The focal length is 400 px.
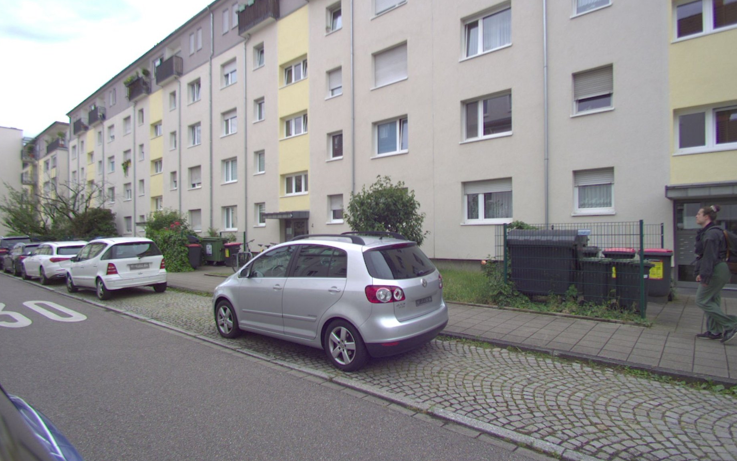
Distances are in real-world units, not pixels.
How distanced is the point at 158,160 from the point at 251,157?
12400 mm

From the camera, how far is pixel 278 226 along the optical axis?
20.1m

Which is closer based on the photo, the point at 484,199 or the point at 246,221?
the point at 484,199

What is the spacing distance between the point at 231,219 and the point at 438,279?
20416 millimetres

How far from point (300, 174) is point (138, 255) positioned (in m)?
9.40

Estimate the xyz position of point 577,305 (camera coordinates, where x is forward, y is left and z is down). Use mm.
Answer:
(6814, -3537, 1236)

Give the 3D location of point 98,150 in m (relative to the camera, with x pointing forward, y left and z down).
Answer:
(38.30, 26.18, -7.51)

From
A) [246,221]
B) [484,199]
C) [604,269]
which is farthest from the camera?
[246,221]

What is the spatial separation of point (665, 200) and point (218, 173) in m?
21.5

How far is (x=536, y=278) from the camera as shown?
24.2 ft

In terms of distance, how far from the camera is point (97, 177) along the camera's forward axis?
38.4m

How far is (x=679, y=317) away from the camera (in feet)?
21.7

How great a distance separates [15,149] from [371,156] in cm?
6259

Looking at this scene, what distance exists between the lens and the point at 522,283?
7.60 metres

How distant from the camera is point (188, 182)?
26511mm

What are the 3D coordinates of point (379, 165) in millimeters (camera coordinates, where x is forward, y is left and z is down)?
(15884, -431, -2520)

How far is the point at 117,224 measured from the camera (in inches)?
1371

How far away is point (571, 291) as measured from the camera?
23.0 feet

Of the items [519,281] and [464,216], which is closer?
[519,281]

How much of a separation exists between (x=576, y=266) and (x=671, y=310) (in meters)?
1.92

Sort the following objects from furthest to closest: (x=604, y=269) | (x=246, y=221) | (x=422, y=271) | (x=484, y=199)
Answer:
(x=246, y=221) → (x=484, y=199) → (x=604, y=269) → (x=422, y=271)

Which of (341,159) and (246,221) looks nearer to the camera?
(341,159)

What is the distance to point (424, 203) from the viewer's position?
47.6 feet
